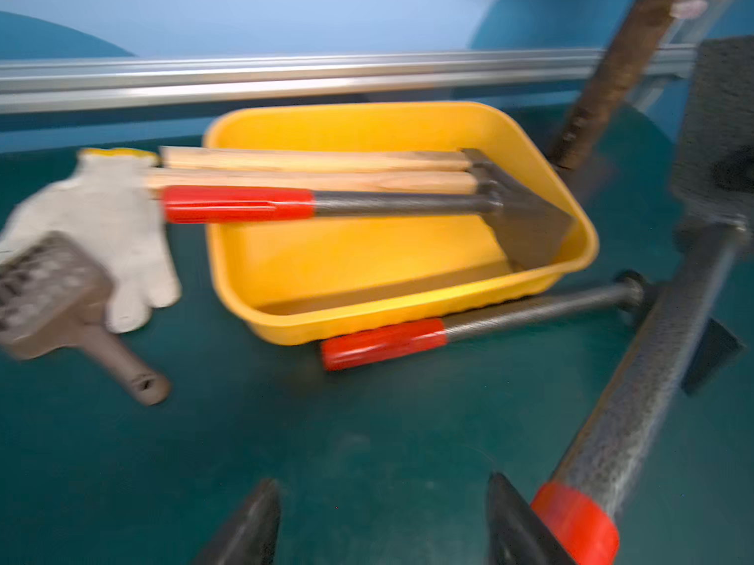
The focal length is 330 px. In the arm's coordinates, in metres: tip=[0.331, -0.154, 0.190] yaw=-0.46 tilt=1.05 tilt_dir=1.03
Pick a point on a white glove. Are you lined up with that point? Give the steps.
White glove: at (99, 206)
Going straight down, the gripper lands at: (345, 510)
Gap right in the image ≈ -0.257 m
Gap up in the image ≈ 0.239 m
Image right, in the arm's axes = (cos(yaw), sin(yaw)) = (cos(-0.46), sin(-0.46)) = (0.896, -0.444)
Image up, in the arm's axes = (-sin(yaw), cos(yaw)) = (0.444, 0.896)
Move = gap right × image right + gap up × image up = -0.257 × (0.896, -0.444) + 0.239 × (0.444, 0.896) = (-0.124, 0.328) m
New position = tip + move = (0.331, -0.154) + (-0.124, 0.328) = (0.207, 0.174) m
Length of the move = √((-0.124)² + 0.328²) = 0.351 m
Lined up (within 0.02 m)? 0.351 ≥ 0.02, so no
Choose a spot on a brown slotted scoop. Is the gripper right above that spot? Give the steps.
Brown slotted scoop: at (36, 303)
Going straight down, the gripper lands at: (345, 510)
Gap right in the image ≈ -0.250 m
Gap up in the image ≈ 0.127 m
Image right, in the arm's axes = (cos(yaw), sin(yaw)) = (cos(-0.46), sin(-0.46)) = (0.896, -0.444)
Image up, in the arm's axes = (-sin(yaw), cos(yaw)) = (0.444, 0.896)
Move = gap right × image right + gap up × image up = -0.250 × (0.896, -0.444) + 0.127 × (0.444, 0.896) = (-0.168, 0.225) m
New position = tip + move = (0.331, -0.154) + (-0.168, 0.225) = (0.163, 0.071) m
Length of the move = √((-0.168)² + 0.225²) = 0.281 m
Lined up (within 0.02 m)? 0.281 ≥ 0.02, so no
